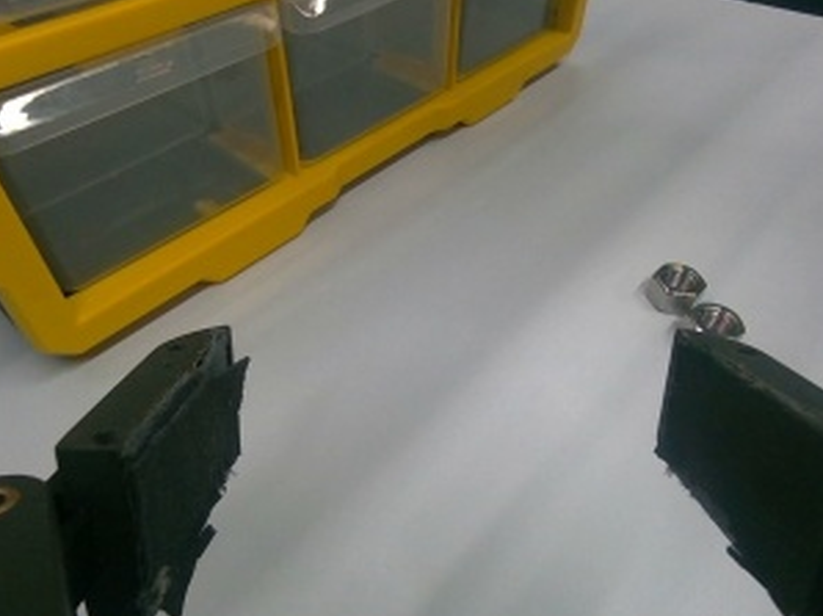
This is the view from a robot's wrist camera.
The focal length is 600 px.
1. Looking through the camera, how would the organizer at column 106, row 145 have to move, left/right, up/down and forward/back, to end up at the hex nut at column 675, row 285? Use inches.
9.0 to the right, then 1.9 down, then 2.0 forward
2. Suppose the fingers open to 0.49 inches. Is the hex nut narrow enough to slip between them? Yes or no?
No.
